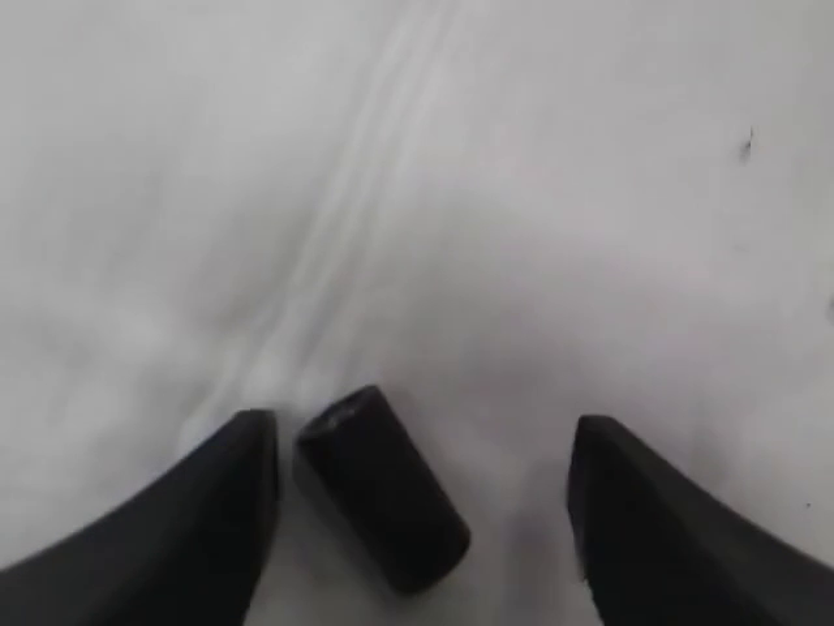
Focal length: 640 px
how long the loose black sleeve at pixel (383, 485) is?
1: 3.6 cm
2: 7.2 cm
=> 1
What's the loose black sleeve at pixel (383, 485)'s width in cm?
=> 1.8 cm
Could you estimate how far the loose black sleeve at pixel (383, 485) is from the camera?
1: 6.7 cm
2: 11.2 cm
3: 4.0 cm
=> 2
